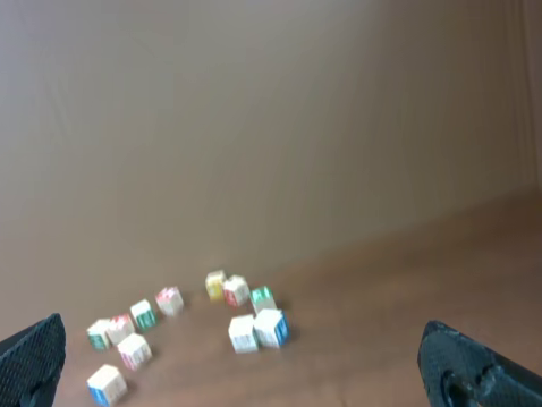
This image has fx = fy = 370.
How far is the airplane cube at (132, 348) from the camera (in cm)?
52.3
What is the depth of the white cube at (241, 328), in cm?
45.2
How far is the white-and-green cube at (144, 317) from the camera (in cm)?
58.1
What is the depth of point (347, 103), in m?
0.587
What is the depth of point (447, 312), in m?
0.414
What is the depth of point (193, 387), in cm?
42.8
